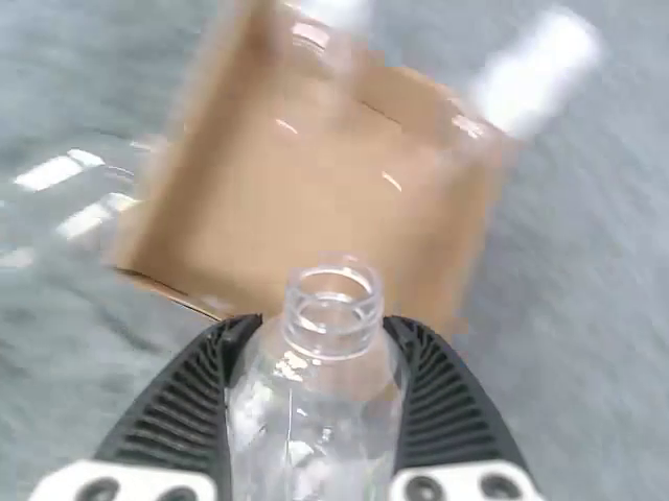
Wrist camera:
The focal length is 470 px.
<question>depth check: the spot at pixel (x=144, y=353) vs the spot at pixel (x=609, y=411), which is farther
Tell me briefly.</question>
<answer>the spot at pixel (x=609, y=411)</answer>
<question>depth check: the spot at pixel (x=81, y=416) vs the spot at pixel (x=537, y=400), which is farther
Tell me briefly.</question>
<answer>the spot at pixel (x=537, y=400)</answer>
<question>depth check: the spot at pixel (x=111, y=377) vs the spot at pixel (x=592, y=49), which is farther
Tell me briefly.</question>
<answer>the spot at pixel (x=592, y=49)</answer>
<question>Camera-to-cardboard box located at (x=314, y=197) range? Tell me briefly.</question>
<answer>Roughly 29 cm.</answer>
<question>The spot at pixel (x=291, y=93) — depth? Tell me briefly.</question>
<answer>I'd estimate 29 cm.</answer>
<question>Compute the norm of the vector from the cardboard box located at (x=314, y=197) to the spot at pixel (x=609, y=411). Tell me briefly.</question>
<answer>approx 23 cm</answer>
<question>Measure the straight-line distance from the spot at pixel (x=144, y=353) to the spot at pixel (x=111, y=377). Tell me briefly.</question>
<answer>roughly 2 cm</answer>
